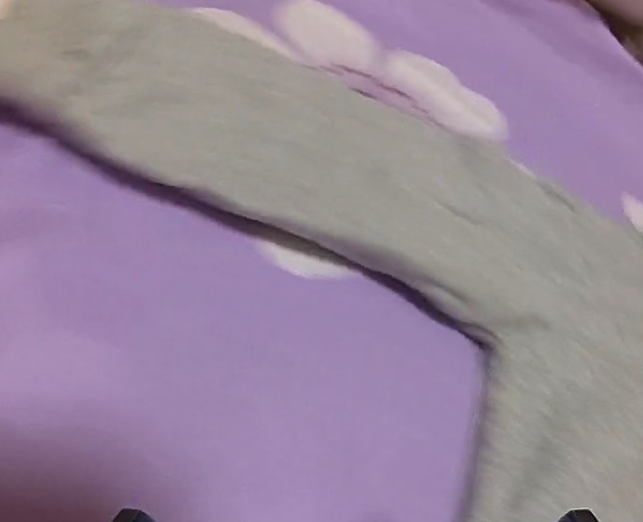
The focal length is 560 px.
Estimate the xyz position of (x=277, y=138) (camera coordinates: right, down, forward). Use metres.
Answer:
(-0.020, -0.056, 0.250)

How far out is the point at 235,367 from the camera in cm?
17.4

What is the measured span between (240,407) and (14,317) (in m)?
0.08

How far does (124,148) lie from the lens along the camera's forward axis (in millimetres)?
200

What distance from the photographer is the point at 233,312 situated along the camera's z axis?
186 mm

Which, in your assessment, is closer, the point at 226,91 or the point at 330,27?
the point at 226,91

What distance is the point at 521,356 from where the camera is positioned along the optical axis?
23.4 centimetres

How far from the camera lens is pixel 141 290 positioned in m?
0.17

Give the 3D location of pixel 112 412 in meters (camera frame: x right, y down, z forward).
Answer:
(-0.060, 0.041, 0.147)

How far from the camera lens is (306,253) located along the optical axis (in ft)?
0.72

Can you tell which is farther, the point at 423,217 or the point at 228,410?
the point at 423,217

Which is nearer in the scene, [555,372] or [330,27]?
[555,372]

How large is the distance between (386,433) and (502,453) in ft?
0.17

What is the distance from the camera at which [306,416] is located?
0.18 meters

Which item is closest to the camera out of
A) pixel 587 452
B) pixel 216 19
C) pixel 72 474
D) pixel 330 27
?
pixel 72 474

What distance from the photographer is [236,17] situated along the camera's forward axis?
0.30 metres

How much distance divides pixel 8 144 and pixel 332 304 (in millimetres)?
138

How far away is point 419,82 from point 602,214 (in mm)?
174

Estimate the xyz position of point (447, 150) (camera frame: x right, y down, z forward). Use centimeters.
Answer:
(7.3, -6.6, 32.1)

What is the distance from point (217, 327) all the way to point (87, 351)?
1.73 inches

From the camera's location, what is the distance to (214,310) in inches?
7.23

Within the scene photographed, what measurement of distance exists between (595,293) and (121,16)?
0.30 metres

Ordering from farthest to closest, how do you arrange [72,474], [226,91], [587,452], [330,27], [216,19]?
[330,27]
[216,19]
[226,91]
[587,452]
[72,474]
